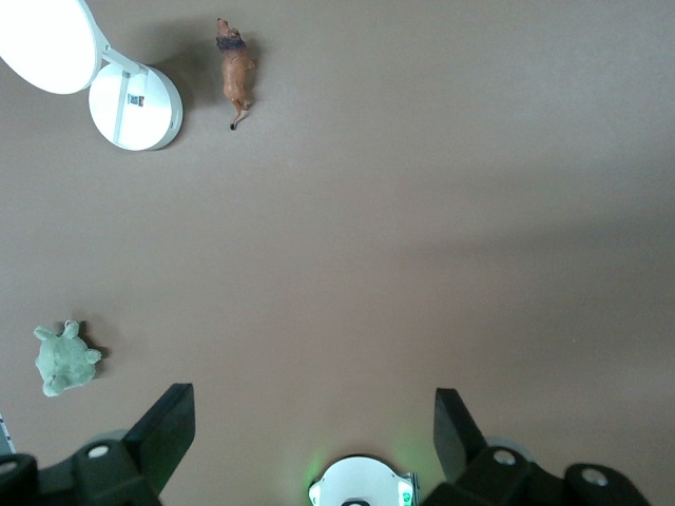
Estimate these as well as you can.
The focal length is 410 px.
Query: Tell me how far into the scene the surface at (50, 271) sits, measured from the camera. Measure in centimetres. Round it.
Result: ~67 cm
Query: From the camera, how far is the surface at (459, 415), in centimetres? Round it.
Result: ~13 cm
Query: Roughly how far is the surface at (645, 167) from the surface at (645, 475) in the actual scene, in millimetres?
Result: ~536 mm
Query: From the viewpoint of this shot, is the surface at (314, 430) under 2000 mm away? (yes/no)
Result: yes
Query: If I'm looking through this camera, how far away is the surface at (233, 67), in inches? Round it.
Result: ~20 in
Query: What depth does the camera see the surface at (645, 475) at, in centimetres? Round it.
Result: ~71 cm
